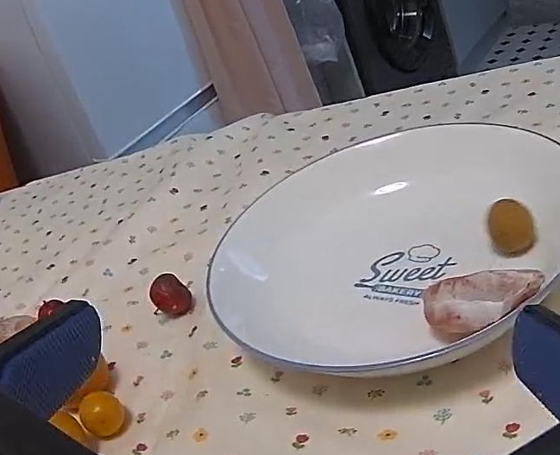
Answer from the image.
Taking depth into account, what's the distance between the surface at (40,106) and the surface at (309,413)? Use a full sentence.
In the real scene, the surface at (40,106) and the surface at (309,413) are separated by 1068mm, point to point.
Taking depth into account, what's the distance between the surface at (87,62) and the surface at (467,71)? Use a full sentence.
In the real scene, the surface at (87,62) and the surface at (467,71) are separated by 1654mm, point to point.
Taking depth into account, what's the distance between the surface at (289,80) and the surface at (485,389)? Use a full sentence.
In the real scene, the surface at (289,80) and the surface at (485,389) are separated by 1264mm, point to point.
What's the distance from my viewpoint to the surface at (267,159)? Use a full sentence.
The surface at (267,159) appears at a camera distance of 543mm.
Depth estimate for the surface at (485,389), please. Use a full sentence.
The photo places the surface at (485,389) at a depth of 267mm.
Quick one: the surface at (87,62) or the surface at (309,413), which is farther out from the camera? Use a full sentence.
Of the two, the surface at (309,413) and the surface at (87,62), the farther is the surface at (87,62).
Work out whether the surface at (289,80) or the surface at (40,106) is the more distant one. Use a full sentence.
Given the surface at (289,80) and the surface at (40,106), the farther one from the lens is the surface at (289,80).
